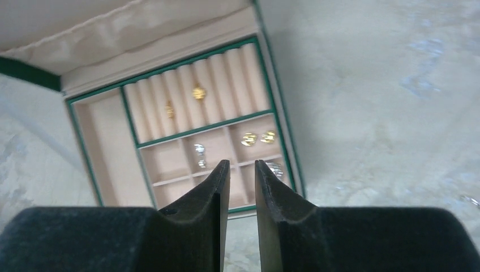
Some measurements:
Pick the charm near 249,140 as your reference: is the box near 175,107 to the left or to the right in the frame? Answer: Left.
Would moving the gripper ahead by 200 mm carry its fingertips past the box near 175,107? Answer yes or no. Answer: Yes.
